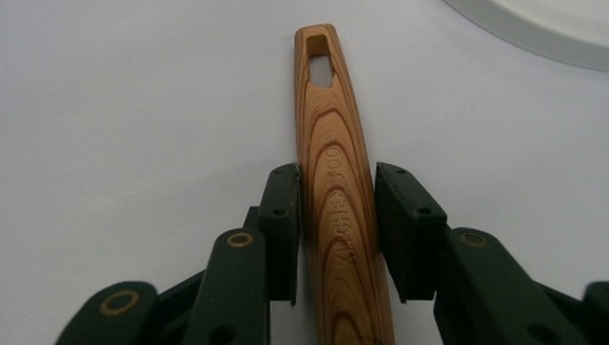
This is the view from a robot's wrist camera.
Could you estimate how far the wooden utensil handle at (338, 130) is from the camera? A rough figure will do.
Its depth is about 0.09 m.
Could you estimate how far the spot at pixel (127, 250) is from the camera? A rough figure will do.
Its depth is about 0.11 m.
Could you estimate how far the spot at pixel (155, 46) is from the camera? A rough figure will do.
Its depth is about 0.12 m.
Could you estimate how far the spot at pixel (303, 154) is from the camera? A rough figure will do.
Its depth is about 0.09 m.
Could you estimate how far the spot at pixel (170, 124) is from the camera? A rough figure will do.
Its depth is about 0.12 m.
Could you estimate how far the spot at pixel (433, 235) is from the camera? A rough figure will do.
Its depth is about 0.07 m.
